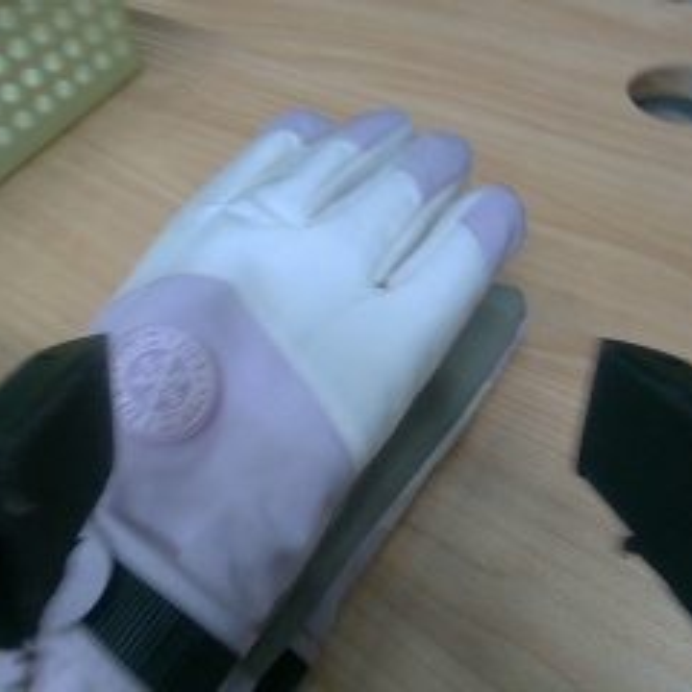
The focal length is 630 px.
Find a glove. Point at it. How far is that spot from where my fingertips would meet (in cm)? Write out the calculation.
Where the fingertips would meet: pixel (334, 382), depth ≈ 11.2 cm
Glove: pixel (284, 318), depth ≈ 16.4 cm
Ahead = object depth - fingertip depth = 16.4 - 11.2 = 5.2 cm
Right of the fingertips ≈ -0.9 cm
Down from the fingertips ≈ -1.4 cm
Distance = √(ahead² + right² + down²) = √(5.2² + (-0.9)² + (-1.4)²) = 5.5 cm
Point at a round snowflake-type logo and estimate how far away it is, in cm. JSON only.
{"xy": [165, 370], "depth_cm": 15.3}
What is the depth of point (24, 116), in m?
0.323
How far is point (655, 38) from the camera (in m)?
0.336
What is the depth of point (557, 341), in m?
0.232
